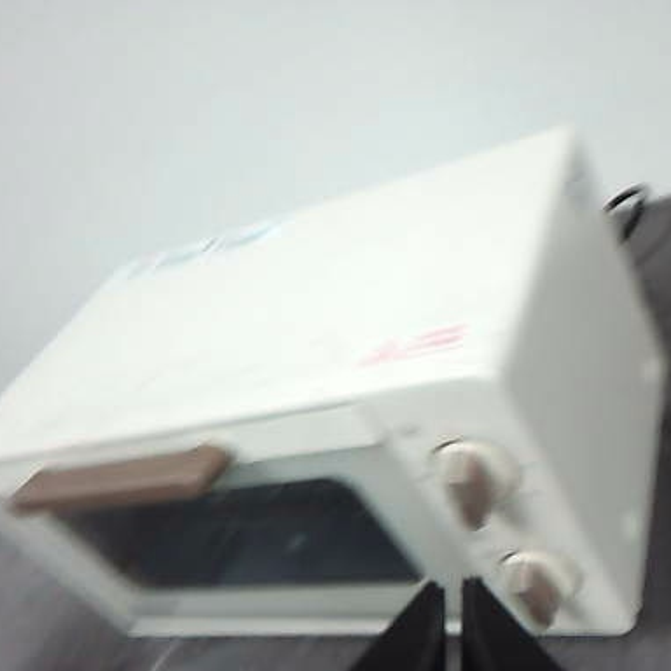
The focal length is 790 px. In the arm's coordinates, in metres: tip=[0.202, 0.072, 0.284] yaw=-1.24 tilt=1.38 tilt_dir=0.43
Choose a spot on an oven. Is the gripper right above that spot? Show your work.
Oven: pixel (350, 402)
Where the gripper would land: below the image
Gap right in the image ≈ -0.072 m
Gap up in the image ≈ 0.182 m
Image right, in the arm's axes = (cos(yaw), sin(yaw)) = (cos(-1.24), sin(-1.24)) = (0.325, -0.946)
Image up, in the arm's axes = (-sin(yaw), cos(yaw)) = (0.946, 0.325)
Move = gap right × image right + gap up × image up = -0.072 × (0.325, -0.946) + 0.182 × (0.946, 0.325) = (0.149, 0.127) m
New position = tip + move = (0.202, 0.072) + (0.149, 0.127) = (0.351, 0.199) m
Length of the move = √(0.149² + 0.127²) = 0.196 m
Lined up (within 0.02 m)? 0.196 ≥ 0.02, so no
